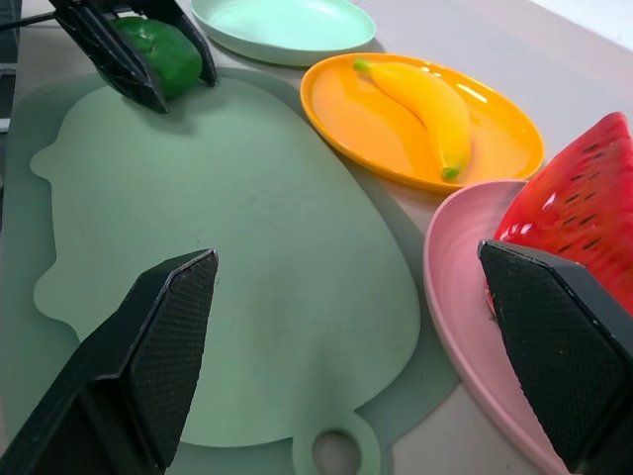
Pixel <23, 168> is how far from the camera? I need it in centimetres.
about 22.4cm

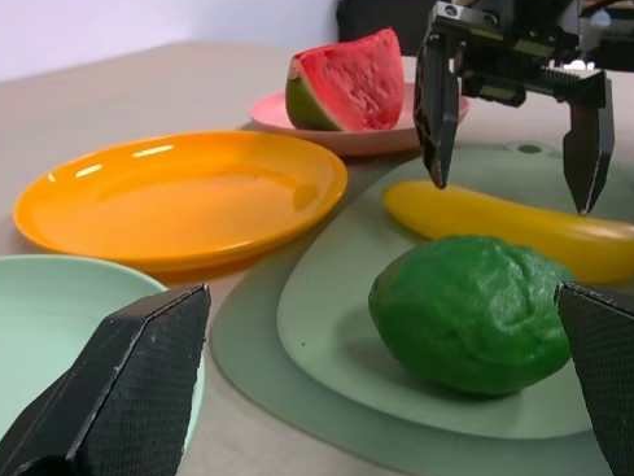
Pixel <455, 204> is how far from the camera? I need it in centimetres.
about 25.7cm

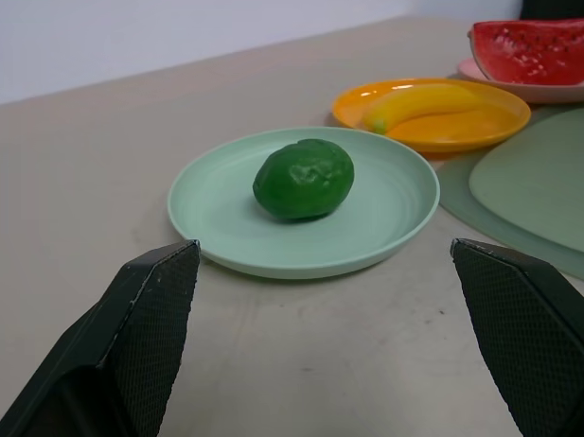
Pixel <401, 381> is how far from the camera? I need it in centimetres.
about 16.3cm

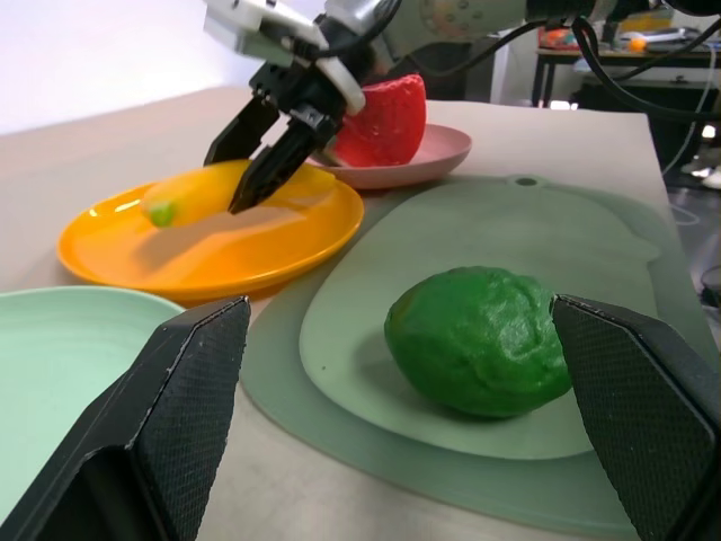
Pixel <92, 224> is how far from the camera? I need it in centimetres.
about 30.3cm

